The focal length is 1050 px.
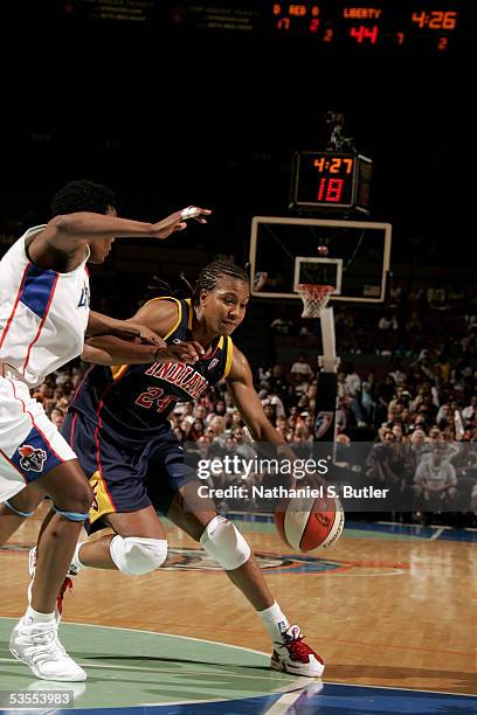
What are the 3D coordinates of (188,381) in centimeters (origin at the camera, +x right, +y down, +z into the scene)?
(-24, 12, 515)

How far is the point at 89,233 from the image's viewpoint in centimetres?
382

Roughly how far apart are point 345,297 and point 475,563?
4.48m

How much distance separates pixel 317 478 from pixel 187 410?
37.3ft

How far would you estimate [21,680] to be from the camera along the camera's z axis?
432cm

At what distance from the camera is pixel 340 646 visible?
5.69 metres

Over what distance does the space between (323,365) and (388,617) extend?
769cm

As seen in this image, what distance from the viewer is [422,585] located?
349 inches

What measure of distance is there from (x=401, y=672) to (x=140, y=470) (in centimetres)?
159

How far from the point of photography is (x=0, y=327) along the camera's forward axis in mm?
4078

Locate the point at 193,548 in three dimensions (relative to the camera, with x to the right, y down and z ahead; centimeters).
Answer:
(-46, 194, 1067)

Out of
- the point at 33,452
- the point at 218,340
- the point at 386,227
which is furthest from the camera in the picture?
the point at 386,227

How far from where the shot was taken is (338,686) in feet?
15.2

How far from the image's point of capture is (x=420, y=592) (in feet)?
27.5

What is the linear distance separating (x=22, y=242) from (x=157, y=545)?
162cm

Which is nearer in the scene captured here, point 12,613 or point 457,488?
point 12,613

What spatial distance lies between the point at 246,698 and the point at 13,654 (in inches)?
41.9

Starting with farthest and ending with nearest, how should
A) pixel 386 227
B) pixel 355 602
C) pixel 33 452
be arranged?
pixel 386 227
pixel 355 602
pixel 33 452

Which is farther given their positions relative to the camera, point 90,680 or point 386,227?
point 386,227

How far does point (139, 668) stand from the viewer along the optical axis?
477 cm

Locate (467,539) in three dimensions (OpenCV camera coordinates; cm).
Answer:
(292, 232, 1346)

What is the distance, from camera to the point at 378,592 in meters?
8.19

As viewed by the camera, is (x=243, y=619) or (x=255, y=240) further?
(x=255, y=240)
